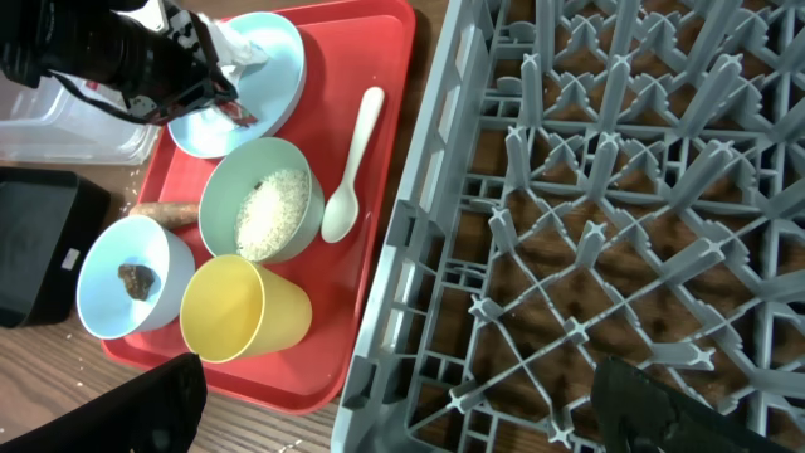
Q1. Which direction, right or left, takes the gripper closer to the rice?
A1. left

Q2. The red serving tray @ [356, 32] doesn't move. Which direction in the frame, up or down, does the rice have to travel to reach it?
A2. up

Q3. is the robot hand on the right or left of the red serving tray @ [356, 32] in this shot?
A3. right

